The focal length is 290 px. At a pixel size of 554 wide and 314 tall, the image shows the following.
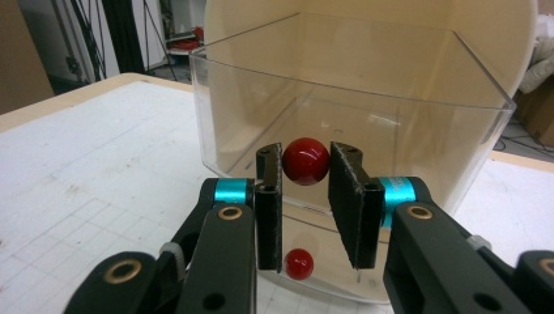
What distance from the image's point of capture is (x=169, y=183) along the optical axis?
295 millimetres

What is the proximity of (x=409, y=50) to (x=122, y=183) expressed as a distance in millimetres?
304

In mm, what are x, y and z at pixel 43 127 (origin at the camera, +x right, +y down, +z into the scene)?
(-314, -39, 380)

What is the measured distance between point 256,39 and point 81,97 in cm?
42.6

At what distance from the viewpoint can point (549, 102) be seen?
65.50 inches

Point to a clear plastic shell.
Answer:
(404, 123)

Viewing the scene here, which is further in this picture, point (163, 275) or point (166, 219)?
point (166, 219)

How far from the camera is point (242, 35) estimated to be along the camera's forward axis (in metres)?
0.17

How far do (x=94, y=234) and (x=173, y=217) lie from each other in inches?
2.48

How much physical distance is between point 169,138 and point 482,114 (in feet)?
1.13

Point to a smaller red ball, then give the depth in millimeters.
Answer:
(299, 262), 157 millimeters

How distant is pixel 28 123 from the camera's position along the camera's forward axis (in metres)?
0.39

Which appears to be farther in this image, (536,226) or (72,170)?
(72,170)

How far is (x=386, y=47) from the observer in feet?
0.83

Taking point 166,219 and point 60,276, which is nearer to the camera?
point 60,276

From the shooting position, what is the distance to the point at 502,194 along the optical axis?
1.020 feet

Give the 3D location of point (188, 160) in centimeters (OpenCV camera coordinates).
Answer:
(-10.3, 0.4, 33.2)

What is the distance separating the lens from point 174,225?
24.9 cm

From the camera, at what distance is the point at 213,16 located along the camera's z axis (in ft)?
0.44
